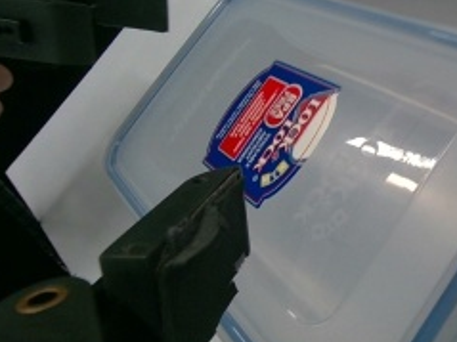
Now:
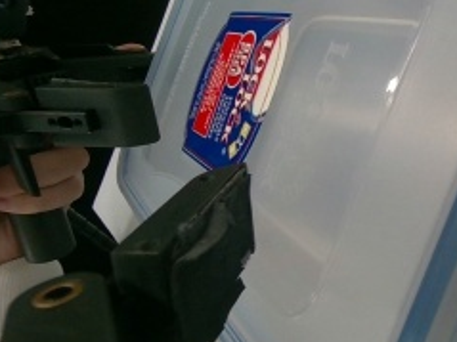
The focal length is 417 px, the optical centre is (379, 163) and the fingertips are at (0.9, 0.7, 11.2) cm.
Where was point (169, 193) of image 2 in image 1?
[164, 195]
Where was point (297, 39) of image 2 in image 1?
[344, 110]
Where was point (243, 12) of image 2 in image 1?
[290, 65]
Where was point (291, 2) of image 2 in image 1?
[341, 77]
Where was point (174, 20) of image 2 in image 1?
[199, 36]
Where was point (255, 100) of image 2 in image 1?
[296, 145]
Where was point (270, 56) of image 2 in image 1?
[316, 114]
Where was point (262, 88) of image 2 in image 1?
[305, 138]
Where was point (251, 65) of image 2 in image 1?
[294, 115]
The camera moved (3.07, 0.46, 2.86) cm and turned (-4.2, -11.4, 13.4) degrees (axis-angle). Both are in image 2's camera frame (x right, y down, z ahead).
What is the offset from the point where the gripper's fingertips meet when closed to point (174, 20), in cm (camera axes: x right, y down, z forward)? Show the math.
In image 1: (199, 36)
Lens distortion: small
Without the rotation = (199, 36) rotated by (4.2, 11.4, -13.4) degrees = (261, 46)
Parallax in x = 261 − 174 = 87 px
Pixels from centre = 261 − 379 = -118 px
Depth = (focal length × move right − pixels from centre × move ahead) ÷ parallax = (417 × 3.07 − (-118) × 2.86) ÷ 87 = (1280.19 − (-337.48)) ÷ 87 = 1617.67 ÷ 87 = 18.6 cm
Right of the camera = (x − centre x) × depth ÷ focal length = (174 − 379) × 18.6 ÷ 417 = -9.1 cm
Down from the camera = (y − centre y) × depth ÷ focal length = (20 − 163) × 18.6 ÷ 417 = -6.4 cm
Offset = (right, down, depth) − fingertips = (-9.1, -6.4, 18.6) − (0.9, 0.7, 11.2) = (-10.0, -7.1, 7.4) cm
Would closing now pinch that exact spot? no
